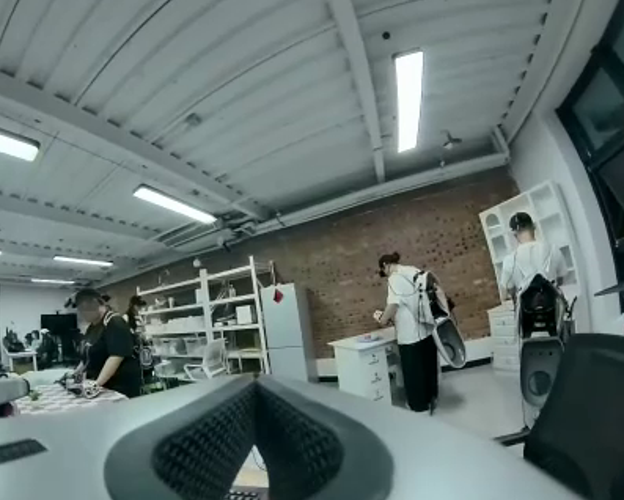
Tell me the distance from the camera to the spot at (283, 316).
The camera is 3.07 m from the spot at (283, 316).

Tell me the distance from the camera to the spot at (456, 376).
The camera is 2.67 m from the spot at (456, 376).

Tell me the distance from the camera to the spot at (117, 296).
The camera is 4.68 m from the spot at (117, 296).

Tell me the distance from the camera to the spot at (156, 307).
The camera is 3.85 m from the spot at (156, 307).

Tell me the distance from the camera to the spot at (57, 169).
The camera is 1.55 m from the spot at (57, 169).

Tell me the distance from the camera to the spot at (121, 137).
The camera is 1.51 m from the spot at (121, 137).

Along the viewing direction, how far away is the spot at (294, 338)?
Maybe 2.97 m.

